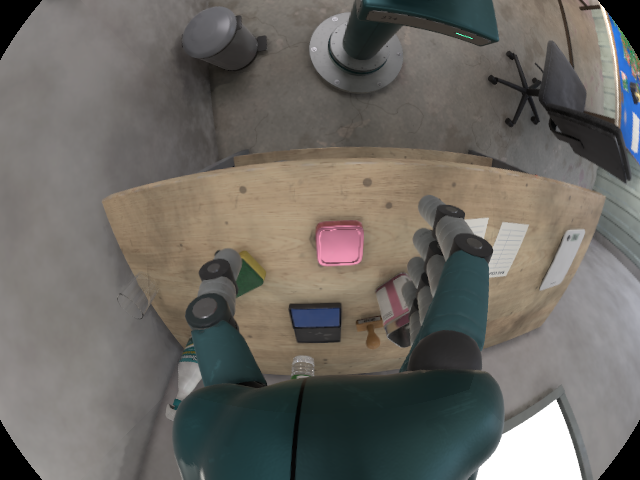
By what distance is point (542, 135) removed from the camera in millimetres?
930

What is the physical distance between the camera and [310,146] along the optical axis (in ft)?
3.66

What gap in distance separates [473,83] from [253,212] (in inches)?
56.91

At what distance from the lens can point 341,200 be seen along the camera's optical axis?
0.33 meters

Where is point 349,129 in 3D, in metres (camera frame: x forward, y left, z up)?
(1.065, -0.156, 0.585)

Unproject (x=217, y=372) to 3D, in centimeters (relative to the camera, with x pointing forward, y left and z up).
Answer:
(6.4, 3.7, -4.8)

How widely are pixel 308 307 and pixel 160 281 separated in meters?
0.36

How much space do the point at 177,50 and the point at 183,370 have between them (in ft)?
3.92

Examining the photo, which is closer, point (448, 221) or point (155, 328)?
point (448, 221)

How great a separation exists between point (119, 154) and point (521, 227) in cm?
107.4

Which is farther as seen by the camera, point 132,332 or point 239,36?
point 239,36

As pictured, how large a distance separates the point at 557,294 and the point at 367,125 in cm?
121.5

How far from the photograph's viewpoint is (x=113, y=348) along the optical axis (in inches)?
14.55

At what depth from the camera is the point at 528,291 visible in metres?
0.46

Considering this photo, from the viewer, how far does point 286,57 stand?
2.810ft

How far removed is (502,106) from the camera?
2.933 feet

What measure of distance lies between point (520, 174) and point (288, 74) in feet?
3.60

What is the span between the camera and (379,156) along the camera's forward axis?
908 mm

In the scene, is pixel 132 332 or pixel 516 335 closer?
pixel 132 332

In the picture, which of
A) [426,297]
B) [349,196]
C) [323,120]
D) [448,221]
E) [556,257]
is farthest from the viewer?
[323,120]

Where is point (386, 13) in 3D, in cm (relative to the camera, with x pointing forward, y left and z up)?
(24.6, -12.6, 42.8)

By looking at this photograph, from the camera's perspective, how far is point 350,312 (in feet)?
1.52

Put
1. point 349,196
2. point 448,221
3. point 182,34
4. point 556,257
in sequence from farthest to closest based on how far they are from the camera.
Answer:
point 182,34, point 556,257, point 349,196, point 448,221
